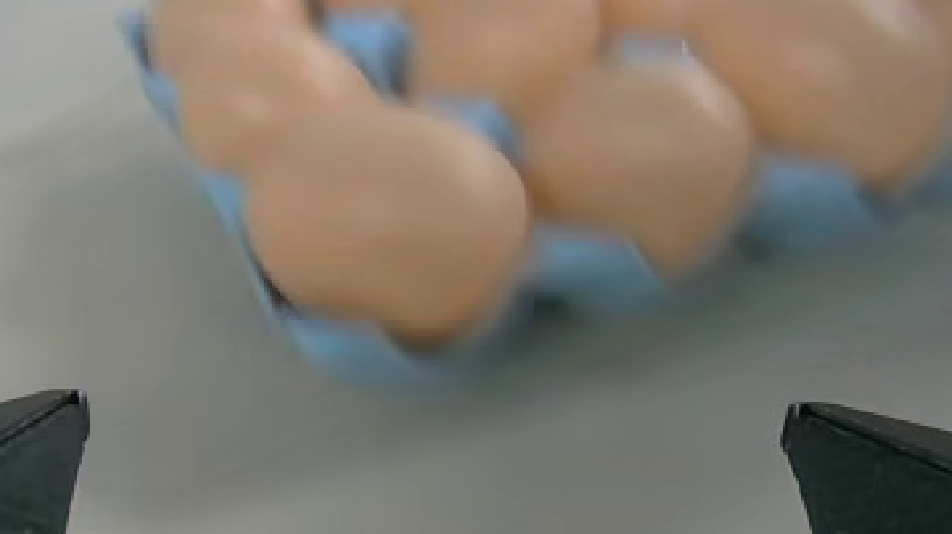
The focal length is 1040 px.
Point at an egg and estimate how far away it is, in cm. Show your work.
Position in the image: (384, 218)
Endpoints: (250, 177), (524, 259)
Span in pixels = sqrt((524 - 250)^2 + (259 - 177)^2) = 286 px
Actual span: about 4.9 cm
Distance = focal length * actual span / span in pixels = 1040 * 4.9 / 286 = 17.8 cm
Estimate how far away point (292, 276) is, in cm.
17.6
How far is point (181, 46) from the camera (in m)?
0.222
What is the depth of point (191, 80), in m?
0.216
